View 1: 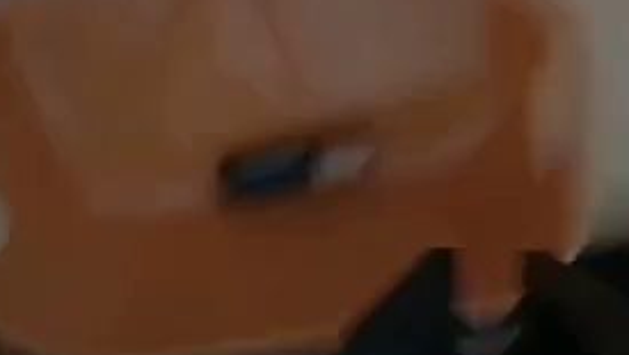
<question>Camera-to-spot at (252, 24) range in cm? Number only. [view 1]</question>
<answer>21.3</answer>
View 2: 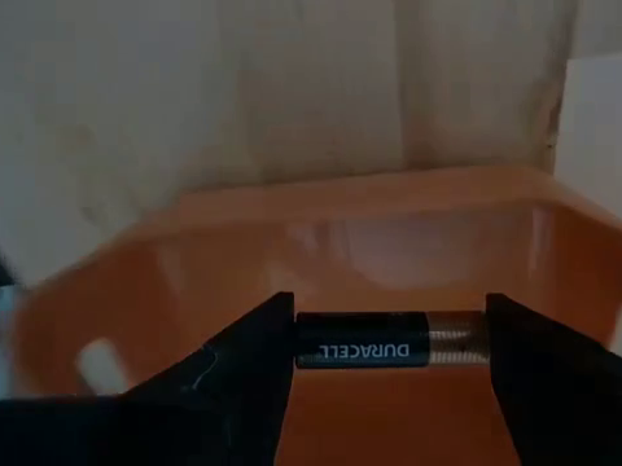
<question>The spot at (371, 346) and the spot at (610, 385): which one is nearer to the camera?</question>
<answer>spot at (610, 385)</answer>
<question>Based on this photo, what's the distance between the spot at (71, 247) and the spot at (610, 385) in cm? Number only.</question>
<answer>16.7</answer>
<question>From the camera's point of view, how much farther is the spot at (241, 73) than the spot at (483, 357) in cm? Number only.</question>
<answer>2.2</answer>
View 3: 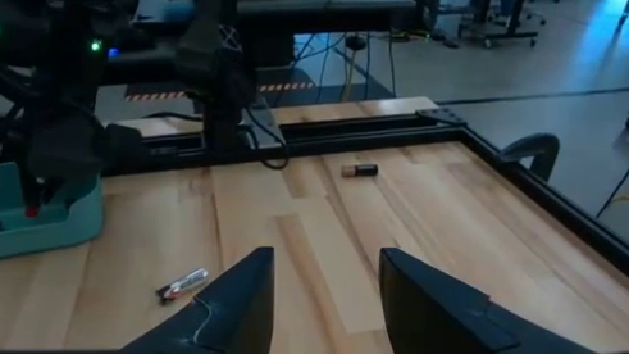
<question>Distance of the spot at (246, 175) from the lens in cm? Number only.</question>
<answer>55.7</answer>
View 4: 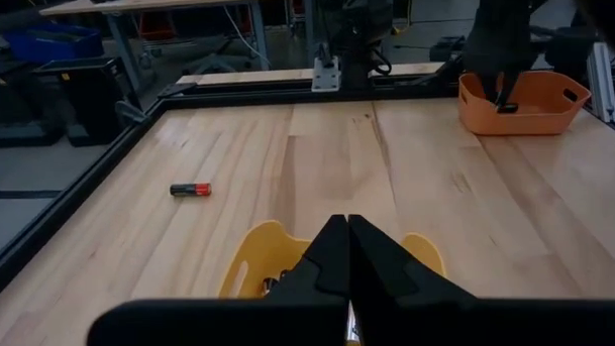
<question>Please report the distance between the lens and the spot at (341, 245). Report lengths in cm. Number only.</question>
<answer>8.0</answer>
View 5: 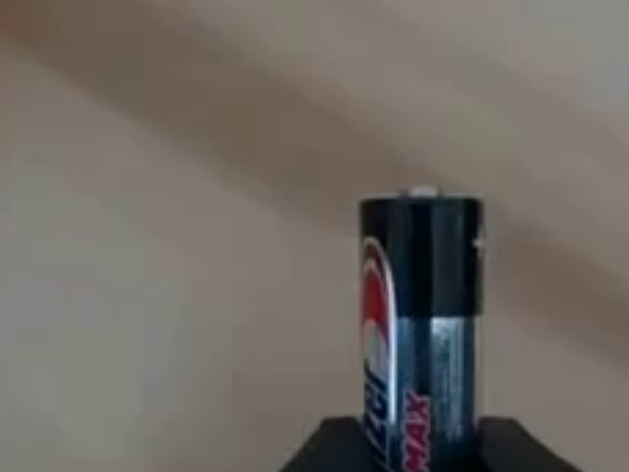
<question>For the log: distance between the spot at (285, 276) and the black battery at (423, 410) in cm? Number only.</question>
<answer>10.2</answer>
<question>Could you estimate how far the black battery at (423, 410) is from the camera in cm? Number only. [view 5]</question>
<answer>9.3</answer>
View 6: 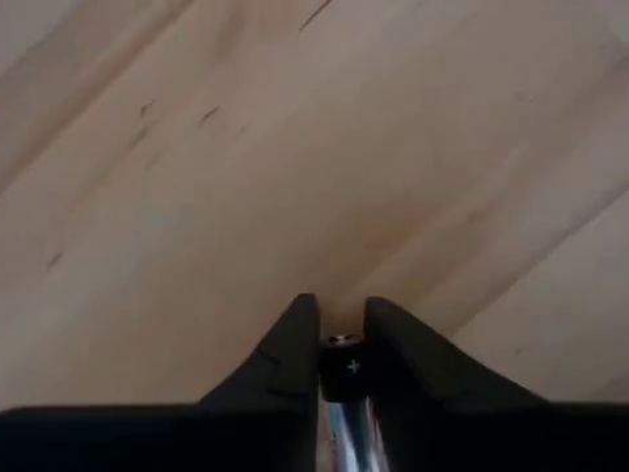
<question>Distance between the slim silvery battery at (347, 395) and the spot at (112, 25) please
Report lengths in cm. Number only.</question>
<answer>10.9</answer>
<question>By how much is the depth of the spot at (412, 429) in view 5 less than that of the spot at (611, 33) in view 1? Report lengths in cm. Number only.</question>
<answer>11.8</answer>
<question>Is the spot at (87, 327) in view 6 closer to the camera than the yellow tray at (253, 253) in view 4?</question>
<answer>Yes.</answer>
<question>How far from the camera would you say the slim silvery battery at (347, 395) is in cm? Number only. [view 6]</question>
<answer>9.1</answer>
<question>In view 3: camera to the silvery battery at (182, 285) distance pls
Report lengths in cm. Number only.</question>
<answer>37.2</answer>
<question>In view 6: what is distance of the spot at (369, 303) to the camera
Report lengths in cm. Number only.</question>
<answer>9.9</answer>
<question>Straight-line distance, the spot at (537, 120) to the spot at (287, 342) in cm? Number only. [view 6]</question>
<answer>7.4</answer>
